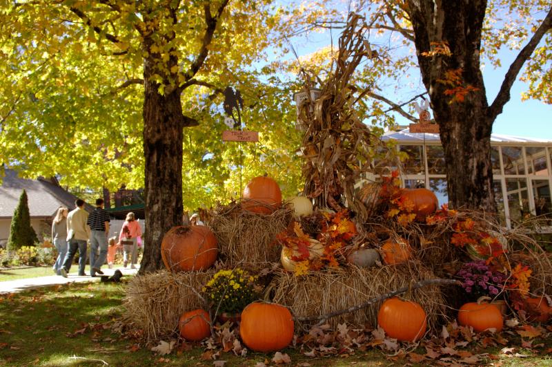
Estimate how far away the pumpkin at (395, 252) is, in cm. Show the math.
Edge pixels: (379, 250), (411, 250)
Physical span ≈ 28.3 cm
Apparent span = 411 - 379 = 32 px
Focal length ≈ 440 px
Distance from the camera = focal length * physical span / apparent span = 440 * 28.3 / 32 = 389.1 cm
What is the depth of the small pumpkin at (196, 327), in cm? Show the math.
Edge pixels: (194, 309), (194, 341)
Physical span ≈ 28.6 cm
Apparent span = 341 - 309 = 32 px
Distance from the camera = focal length * physical span / apparent span = 440 * 28.6 / 32 = 393.2 cm
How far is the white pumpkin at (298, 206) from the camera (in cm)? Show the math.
Edge pixels: (289, 205), (312, 205)
Physical span ≈ 24.7 cm
Apparent span = 312 - 289 = 23 px
Distance from the camera = focal length * physical span / apparent span = 440 * 24.7 / 23 = 472.5 cm
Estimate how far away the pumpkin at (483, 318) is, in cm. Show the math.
Edge pixels: (457, 317), (503, 317)
Physical span ≈ 39.4 cm
Apparent span = 503 - 457 = 46 px
Distance from the camera = focal length * physical span / apparent span = 440 * 39.4 / 46 = 376.9 cm
